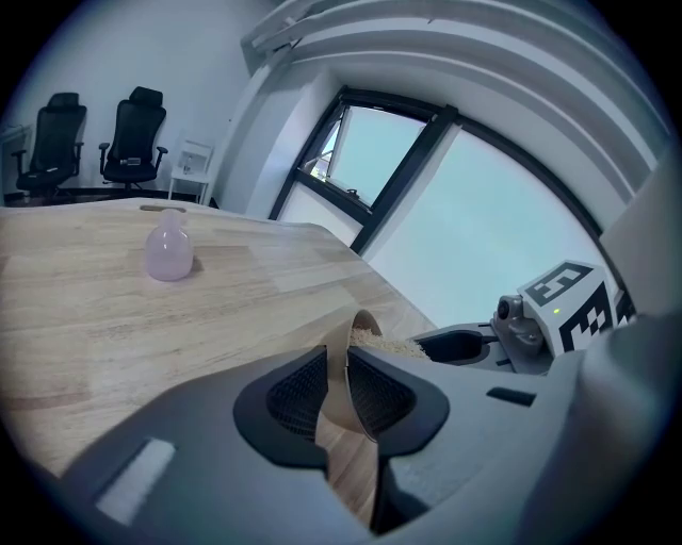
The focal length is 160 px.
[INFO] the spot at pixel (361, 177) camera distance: 1.26 m
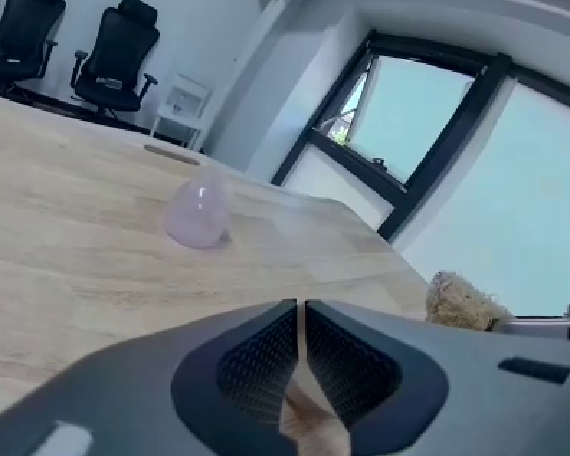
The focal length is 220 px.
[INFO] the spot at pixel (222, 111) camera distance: 1.87 m
